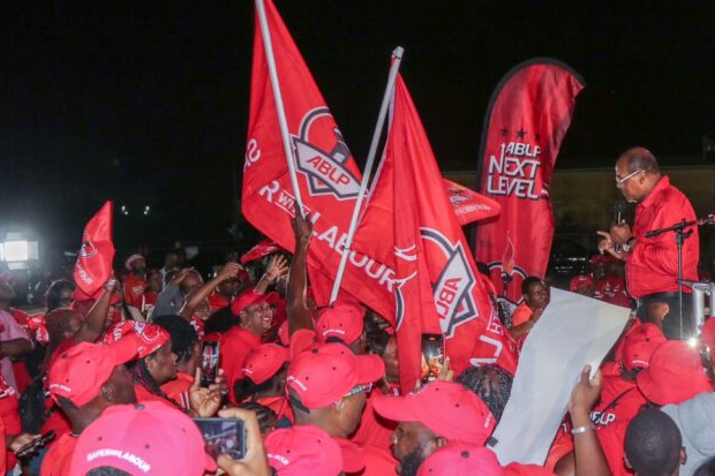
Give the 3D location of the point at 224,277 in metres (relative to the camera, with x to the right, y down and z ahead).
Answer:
(-1.13, 0.33, 7.68)

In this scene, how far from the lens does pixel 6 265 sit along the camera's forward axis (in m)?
17.8

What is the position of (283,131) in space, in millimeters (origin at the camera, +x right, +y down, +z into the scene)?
(-550, -790, 6706)

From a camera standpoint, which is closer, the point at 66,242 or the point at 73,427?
the point at 73,427

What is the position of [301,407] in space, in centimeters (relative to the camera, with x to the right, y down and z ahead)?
(-25, 77, 406)

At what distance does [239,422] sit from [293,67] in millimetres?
5241

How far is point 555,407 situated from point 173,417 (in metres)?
2.13

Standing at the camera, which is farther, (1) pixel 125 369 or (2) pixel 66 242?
(2) pixel 66 242

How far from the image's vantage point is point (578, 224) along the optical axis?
4389 cm

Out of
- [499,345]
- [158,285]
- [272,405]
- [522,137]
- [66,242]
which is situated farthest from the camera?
[66,242]

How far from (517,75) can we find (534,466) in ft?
23.1

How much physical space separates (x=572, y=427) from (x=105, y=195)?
3621 centimetres

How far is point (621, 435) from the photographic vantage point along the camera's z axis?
4.33 metres

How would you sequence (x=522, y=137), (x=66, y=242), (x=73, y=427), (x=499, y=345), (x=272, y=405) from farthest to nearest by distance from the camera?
(x=66, y=242)
(x=522, y=137)
(x=499, y=345)
(x=272, y=405)
(x=73, y=427)

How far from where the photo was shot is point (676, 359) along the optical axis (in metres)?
4.39

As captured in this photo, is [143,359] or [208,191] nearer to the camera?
[143,359]

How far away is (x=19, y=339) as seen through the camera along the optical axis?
8.77m

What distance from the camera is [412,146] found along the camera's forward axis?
681cm

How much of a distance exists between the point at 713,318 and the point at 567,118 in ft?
17.3

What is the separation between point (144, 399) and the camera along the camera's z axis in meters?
4.85

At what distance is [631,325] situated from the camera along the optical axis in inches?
252

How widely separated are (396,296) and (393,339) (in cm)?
47

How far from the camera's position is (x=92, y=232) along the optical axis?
6762 millimetres
